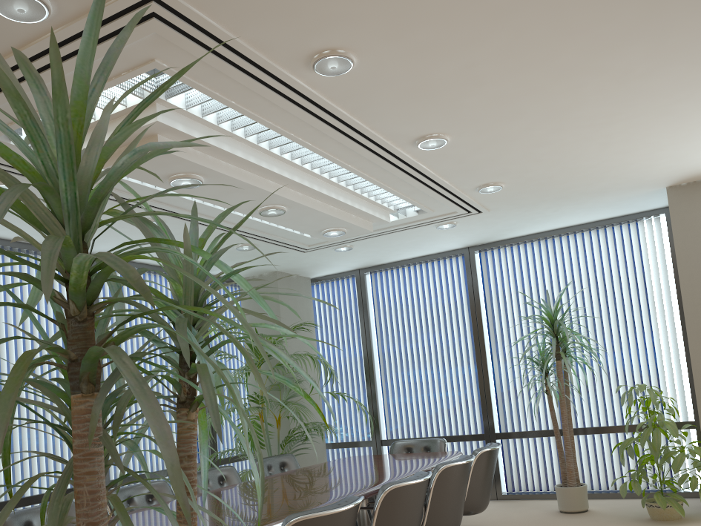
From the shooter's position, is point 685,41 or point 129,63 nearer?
point 129,63

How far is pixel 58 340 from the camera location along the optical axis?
6.21 meters

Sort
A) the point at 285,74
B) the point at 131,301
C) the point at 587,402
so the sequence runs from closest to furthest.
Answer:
1. the point at 131,301
2. the point at 285,74
3. the point at 587,402

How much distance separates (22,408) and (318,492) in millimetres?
3104

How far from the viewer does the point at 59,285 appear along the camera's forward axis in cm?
642

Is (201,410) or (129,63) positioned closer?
(201,410)

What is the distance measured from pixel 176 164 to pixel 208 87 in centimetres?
66

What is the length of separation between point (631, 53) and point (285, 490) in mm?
3468

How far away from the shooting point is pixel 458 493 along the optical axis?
4.43m

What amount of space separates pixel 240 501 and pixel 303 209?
7.42ft

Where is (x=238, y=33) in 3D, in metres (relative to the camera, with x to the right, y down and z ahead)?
(-0.50, -1.03, 3.09)

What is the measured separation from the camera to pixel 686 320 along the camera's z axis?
6.00 meters

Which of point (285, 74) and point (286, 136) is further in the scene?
point (286, 136)

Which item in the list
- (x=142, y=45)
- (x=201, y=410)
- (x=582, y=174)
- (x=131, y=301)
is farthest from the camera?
(x=582, y=174)

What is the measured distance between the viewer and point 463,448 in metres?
7.77

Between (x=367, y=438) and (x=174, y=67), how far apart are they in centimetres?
614

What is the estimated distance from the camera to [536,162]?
17.1ft

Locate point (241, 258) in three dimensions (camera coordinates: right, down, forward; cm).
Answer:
(-123, -4, 746)

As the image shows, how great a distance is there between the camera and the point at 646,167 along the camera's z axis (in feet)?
18.4

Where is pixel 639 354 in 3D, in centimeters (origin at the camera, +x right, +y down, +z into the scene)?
(315, 99, 706)

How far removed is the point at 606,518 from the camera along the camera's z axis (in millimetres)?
5898

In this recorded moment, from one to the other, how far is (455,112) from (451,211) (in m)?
2.27

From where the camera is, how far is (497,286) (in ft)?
26.0
